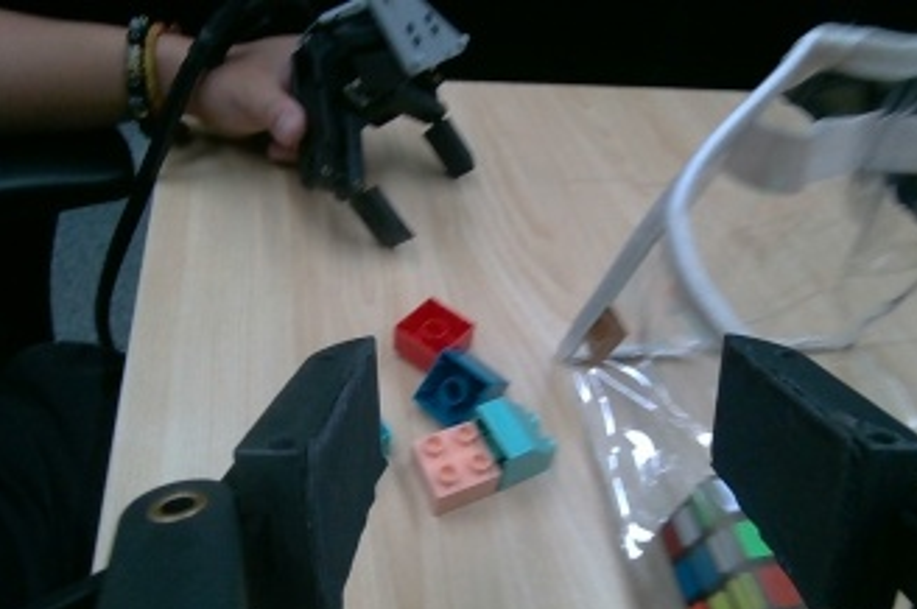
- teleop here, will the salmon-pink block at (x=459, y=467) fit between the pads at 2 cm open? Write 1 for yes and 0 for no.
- 0
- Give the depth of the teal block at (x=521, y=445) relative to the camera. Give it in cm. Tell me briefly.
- Somewhere near 27.5 cm.
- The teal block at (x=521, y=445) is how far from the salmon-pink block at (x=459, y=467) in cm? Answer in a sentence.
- It's about 3.0 cm.
